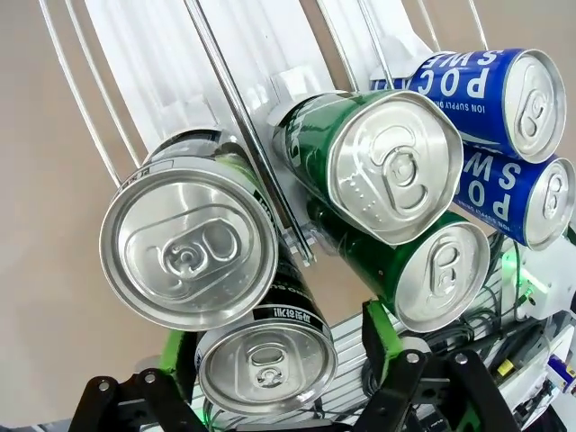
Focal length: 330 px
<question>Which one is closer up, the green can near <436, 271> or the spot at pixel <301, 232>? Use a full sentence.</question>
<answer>Between the green can near <436, 271> and the spot at pixel <301, 232>, the lens is nearest to the green can near <436, 271>.</answer>
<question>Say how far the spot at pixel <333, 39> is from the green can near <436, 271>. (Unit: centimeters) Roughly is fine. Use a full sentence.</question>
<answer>A string stretched from the spot at pixel <333, 39> to the green can near <436, 271> would measure 17 centimetres.</answer>
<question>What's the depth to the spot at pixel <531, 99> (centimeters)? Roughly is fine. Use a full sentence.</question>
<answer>Measured from the camera, the spot at pixel <531, 99> is 10 centimetres away.</answer>
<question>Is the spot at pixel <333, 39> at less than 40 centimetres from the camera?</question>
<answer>yes</answer>
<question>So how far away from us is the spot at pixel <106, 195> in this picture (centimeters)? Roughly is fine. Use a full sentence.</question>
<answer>The distance between the lens and the spot at pixel <106, 195> is 22 centimetres.</answer>
